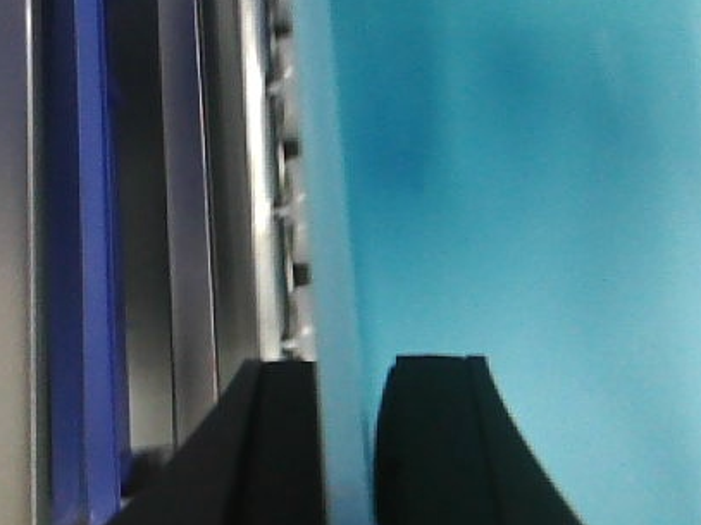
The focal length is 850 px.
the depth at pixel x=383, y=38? Pixel x=383, y=38 appears at a camera distance of 21 centimeters.
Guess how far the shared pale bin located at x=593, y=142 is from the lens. The shared pale bin located at x=593, y=142 lies at roughly 20 centimeters from the camera.
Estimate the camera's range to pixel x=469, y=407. Relative to the camera, pixel x=469, y=407 sits at a depth of 10 centimeters.
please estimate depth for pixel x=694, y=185 In camera coordinates, pixel x=694, y=185 has a depth of 20 centimeters.
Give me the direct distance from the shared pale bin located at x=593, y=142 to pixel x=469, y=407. The straight-line distance between the shared pale bin located at x=593, y=142 and pixel x=469, y=407 is 12 centimeters.
